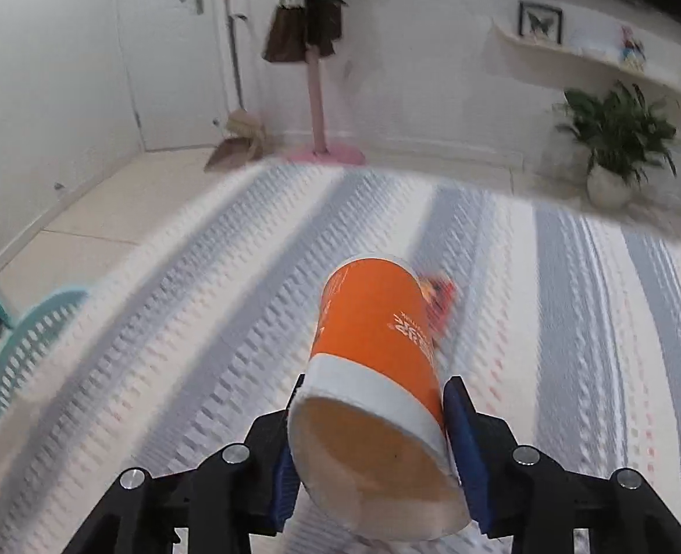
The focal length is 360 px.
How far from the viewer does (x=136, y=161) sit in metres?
2.043

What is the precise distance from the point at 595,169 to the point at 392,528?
144.6 centimetres

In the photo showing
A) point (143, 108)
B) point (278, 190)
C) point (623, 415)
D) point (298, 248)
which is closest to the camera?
point (623, 415)

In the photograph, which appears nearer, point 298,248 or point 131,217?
point 298,248

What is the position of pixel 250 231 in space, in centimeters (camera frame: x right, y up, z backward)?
(-9.9, 5.0, -38.3)

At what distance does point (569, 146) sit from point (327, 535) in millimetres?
1625

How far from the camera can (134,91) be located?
188.7 centimetres

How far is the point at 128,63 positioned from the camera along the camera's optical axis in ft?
5.744

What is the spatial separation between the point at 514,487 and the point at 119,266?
43.4 cm

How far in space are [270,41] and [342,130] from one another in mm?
603

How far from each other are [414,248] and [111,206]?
175.2 cm

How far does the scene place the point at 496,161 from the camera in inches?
56.47

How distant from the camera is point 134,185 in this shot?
1.683 m

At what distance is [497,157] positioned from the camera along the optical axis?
1418mm

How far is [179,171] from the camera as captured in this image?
1.720m

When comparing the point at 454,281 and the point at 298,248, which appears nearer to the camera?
the point at 454,281

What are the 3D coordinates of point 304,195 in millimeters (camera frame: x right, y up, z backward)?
(-45, 99, -429)

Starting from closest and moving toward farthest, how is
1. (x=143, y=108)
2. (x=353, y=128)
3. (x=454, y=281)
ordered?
(x=454, y=281)
(x=353, y=128)
(x=143, y=108)

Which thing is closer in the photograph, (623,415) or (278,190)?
(623,415)

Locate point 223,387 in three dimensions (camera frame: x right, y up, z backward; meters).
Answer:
(-0.086, -0.077, -0.239)

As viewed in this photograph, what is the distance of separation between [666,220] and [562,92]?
74.2 centimetres

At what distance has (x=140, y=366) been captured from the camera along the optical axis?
0.255 m

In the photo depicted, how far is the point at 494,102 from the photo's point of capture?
50.38 inches
